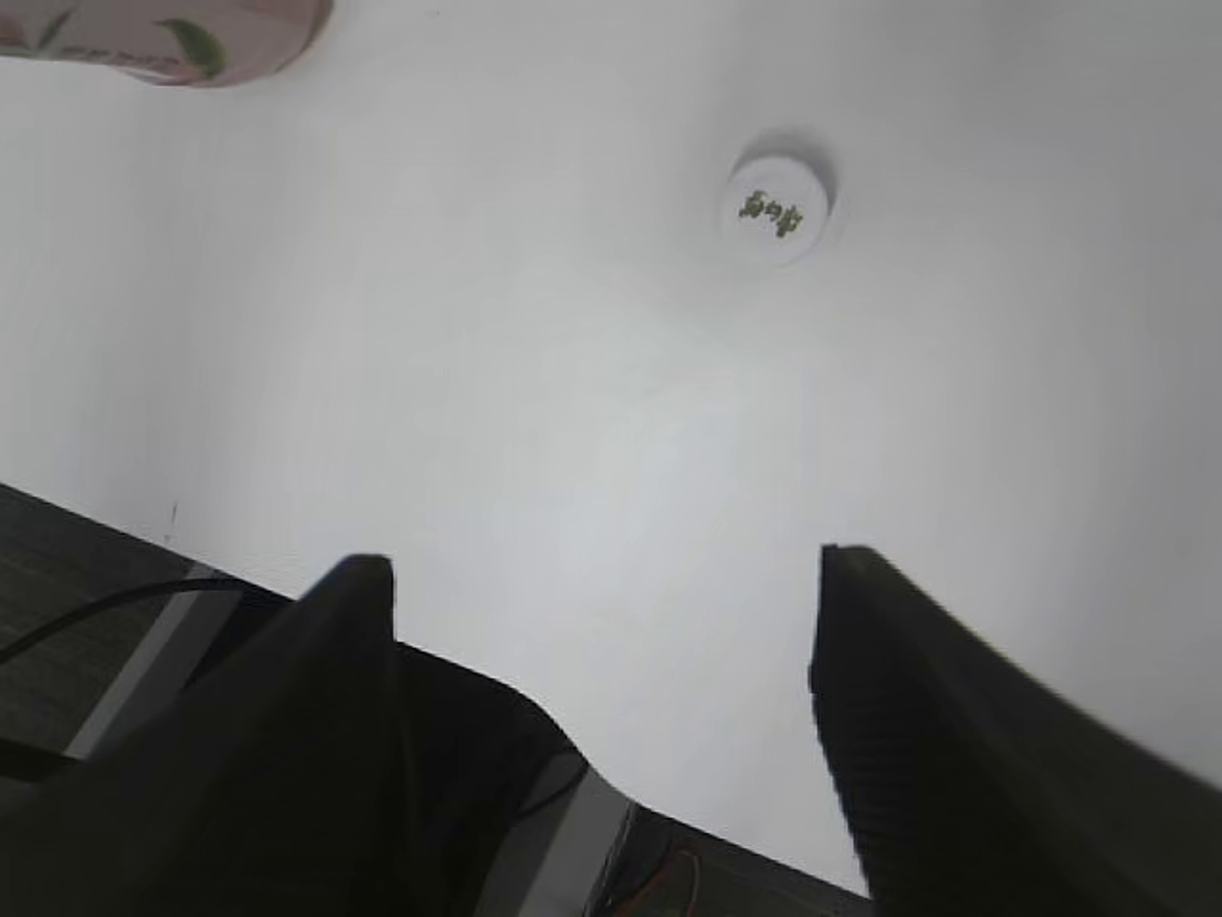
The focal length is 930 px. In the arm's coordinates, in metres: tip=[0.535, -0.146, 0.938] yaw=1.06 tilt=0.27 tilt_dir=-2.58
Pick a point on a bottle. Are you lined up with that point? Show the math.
Bottle: at (172, 42)
Going straight down, the gripper lands at: (728, 354)
Offset right in the image ≈ -0.126 m
Offset up in the image ≈ 0.080 m
Image right, in the arm's axes = (cos(yaw), sin(yaw)) = (cos(1.06), sin(1.06)) = (0.489, 0.872)
Image up, in the arm's axes = (-sin(yaw), cos(yaw)) = (-0.872, 0.489)
Move = offset right * image right + offset up * image up = -0.126 * (0.489, 0.872) + 0.080 * (-0.872, 0.489) = (-0.131, -0.071) m
Goal = tip + move = (0.535, -0.146) + (-0.131, -0.071) = (0.404, -0.217) m
Length of the move = sqrt((-0.131)^2 + (-0.071)^2) = 0.149 m
Lined up (within 0.02 m)? 0.149 >= 0.02, so no
